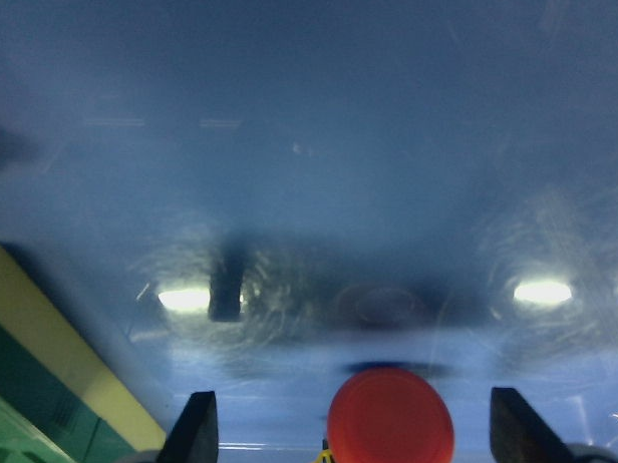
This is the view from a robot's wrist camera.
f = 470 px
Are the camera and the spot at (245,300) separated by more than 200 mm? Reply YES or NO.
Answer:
NO.
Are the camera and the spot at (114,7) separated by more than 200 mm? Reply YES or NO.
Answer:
NO.
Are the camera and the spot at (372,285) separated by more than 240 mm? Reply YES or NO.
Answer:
NO.
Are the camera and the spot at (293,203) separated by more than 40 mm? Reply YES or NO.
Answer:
YES.
